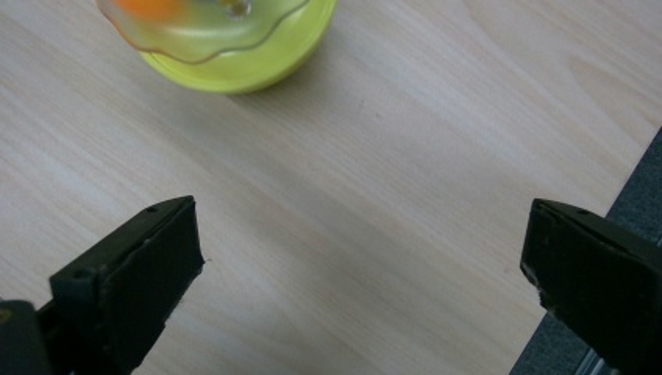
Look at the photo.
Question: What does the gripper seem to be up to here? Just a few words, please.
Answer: Possibly approaching a dish, jaws open

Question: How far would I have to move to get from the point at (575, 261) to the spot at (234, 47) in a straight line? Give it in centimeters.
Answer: 11.1 centimeters

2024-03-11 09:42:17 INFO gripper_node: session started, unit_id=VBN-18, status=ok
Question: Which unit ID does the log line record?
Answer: VBN-18

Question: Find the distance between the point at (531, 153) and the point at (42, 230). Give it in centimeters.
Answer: 23.8 centimeters

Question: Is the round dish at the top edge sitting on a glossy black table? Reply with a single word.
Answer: No

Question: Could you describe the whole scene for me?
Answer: Two dark gripper jaws are spread apart over a pale wood-grain surface. At the top edge there is a yellow-green round dish with a wavy-rimmed translucent piece on it and something orange inside. A dark grey speckled area shows beyond the surface's edge on the right.

